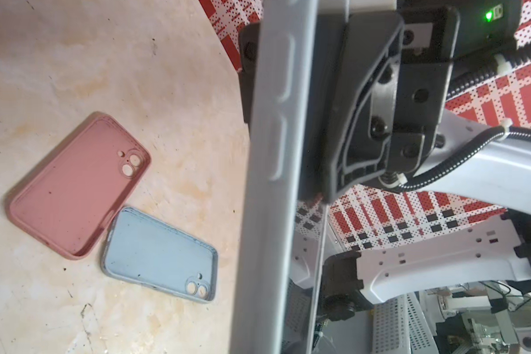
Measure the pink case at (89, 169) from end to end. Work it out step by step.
True size ≈ 15.3 cm
Edge pixels: (38, 240), (121, 126)
Size in pixels = √((121 - 38)² + (240 - 126)²) = 141 px
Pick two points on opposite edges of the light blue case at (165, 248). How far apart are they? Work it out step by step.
True size ≈ 7.4 cm
Edge pixels: (154, 288), (172, 227)
Size in pixels = √((172 - 154)² + (288 - 227)²) = 64 px
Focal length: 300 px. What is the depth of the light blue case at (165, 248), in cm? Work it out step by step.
Depth = focal length × true size / size in pixels = 300 × 7.4 / 64 = 34.7 cm
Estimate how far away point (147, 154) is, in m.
0.38
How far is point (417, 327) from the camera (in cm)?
91.4
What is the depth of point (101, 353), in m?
0.28
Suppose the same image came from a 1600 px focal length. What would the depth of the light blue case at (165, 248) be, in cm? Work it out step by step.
Depth = focal length × true size / size in pixels = 1600 × 7.4 / 64 = 185.0 cm
